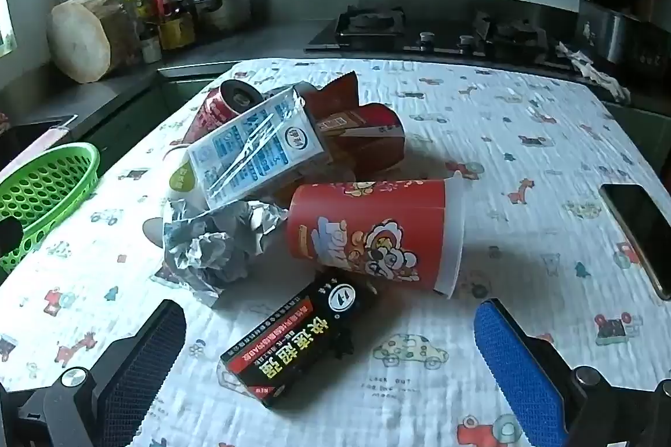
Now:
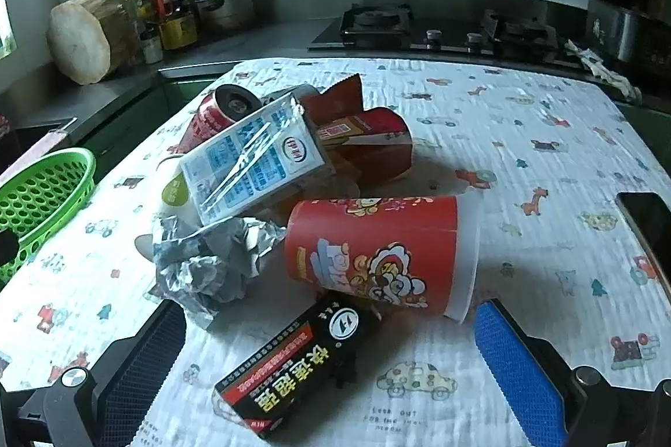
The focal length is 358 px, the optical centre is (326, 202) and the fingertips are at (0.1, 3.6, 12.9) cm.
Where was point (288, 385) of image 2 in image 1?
[290, 354]
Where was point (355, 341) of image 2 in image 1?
[352, 315]
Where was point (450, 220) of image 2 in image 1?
[439, 199]
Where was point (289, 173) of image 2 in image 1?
[291, 160]
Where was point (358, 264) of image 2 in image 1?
[355, 239]
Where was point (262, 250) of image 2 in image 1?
[266, 229]
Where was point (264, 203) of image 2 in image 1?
[267, 188]
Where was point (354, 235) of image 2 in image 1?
[351, 213]
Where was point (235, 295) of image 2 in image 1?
[238, 274]
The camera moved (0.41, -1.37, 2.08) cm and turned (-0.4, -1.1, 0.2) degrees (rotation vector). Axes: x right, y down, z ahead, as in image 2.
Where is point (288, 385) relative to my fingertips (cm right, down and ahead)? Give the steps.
In image 1: (290, 354)
Lens distortion: too large to triangulate
Estimated depth ≈ 18.9 cm
Right of the camera ≈ -2.2 cm
Down from the camera ≈ 10.7 cm
From the fingertips = (right, down, depth) - fingertips = (-2.2, 10.7, 18.9) - (0.1, 3.6, 12.9) = (-2.3, 7.1, 6.0) cm
Is that point where the fingertips would close? no
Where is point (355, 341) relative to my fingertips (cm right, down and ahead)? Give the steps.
In image 1: (352, 315)
Lens distortion: too large to triangulate
Estimated depth ≈ 20.9 cm
Right of the camera ≈ 1.8 cm
Down from the camera ≈ 8.6 cm
From the fingertips = (right, down, depth) - fingertips = (1.8, 8.6, 20.9) - (0.1, 3.6, 12.9) = (1.7, 5.0, 8.0) cm
Is that point where the fingertips would close? no
